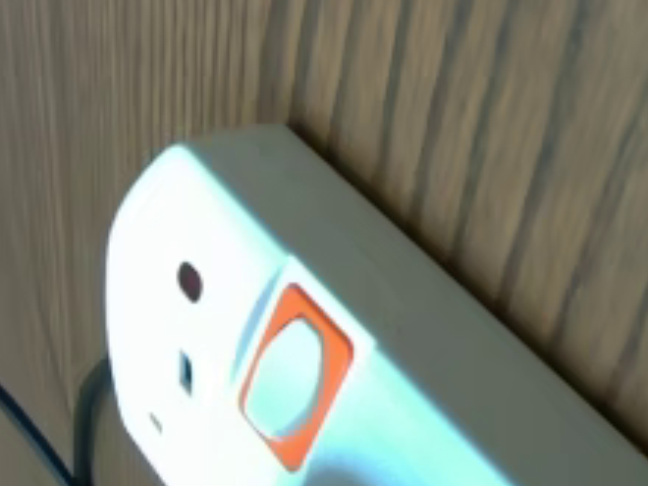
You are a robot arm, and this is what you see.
what depth is the spot at pixel <393, 240> at
A. 11 inches B. 25 inches C. 5 inches D. 53 inches
C
Is the spot at pixel <192, 148> nearer to the camera than the spot at pixel <549, 22>, or the other way round?
A. the spot at pixel <192, 148> B. the spot at pixel <549, 22>
B
Report the depth value at the spot at pixel <349, 81>.
A. 9 inches B. 6 inches C. 3 inches D. 2 inches
B
Report the depth value at the spot at pixel <240, 284>.
A. 3 inches B. 5 inches
B
How far from the camera would you say the spot at pixel <25, 89> is?
A. 10 inches B. 18 inches
A
How far is the spot at pixel <210, 369> from me, looking through this camera?
A. 12 inches B. 6 inches
B
Compute the norm of the vector from the spot at pixel <393, 240> to the spot at pixel <349, 81>. A rough figure will do.
1 inch
